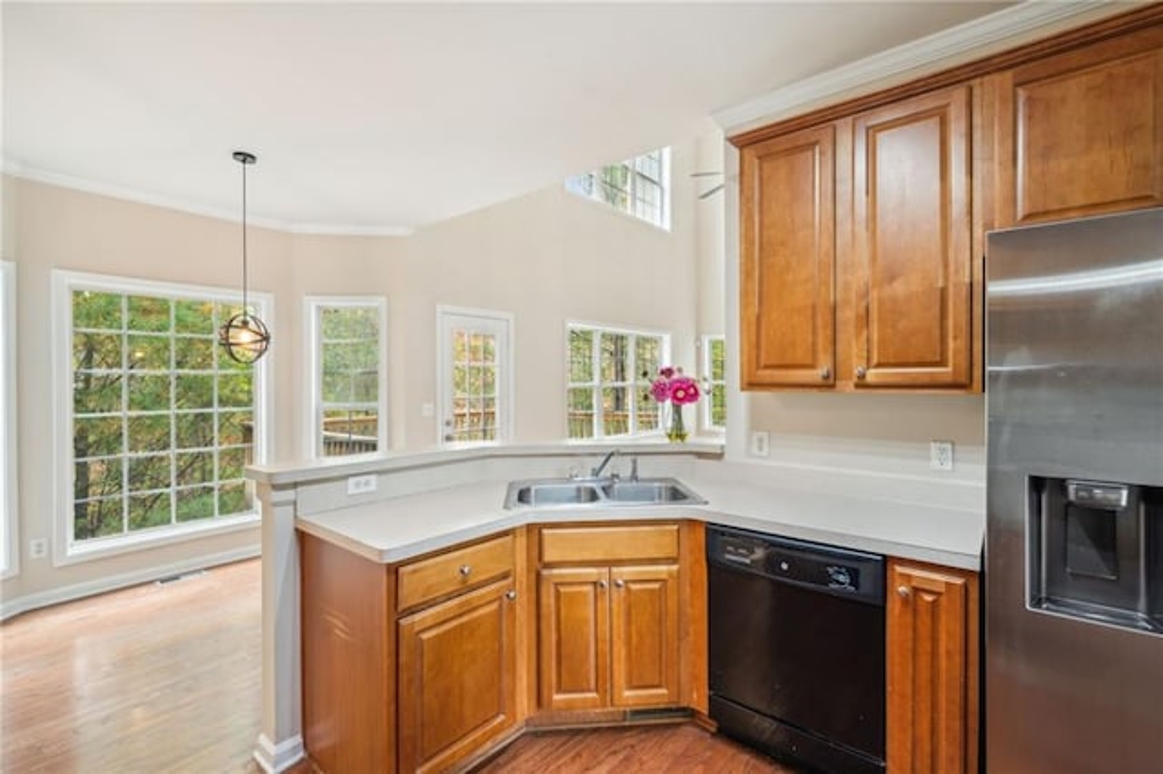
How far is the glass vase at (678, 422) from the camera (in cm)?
281.8
